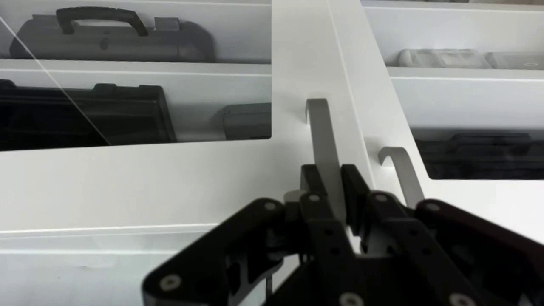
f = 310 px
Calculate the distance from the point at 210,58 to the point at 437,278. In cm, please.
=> 56.3 cm
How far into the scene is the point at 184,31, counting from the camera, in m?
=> 0.553 m
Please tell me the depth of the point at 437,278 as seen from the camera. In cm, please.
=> 7.6 cm
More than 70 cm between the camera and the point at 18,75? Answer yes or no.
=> No
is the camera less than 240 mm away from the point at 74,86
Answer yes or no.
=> No
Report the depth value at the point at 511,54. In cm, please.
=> 63.3 cm
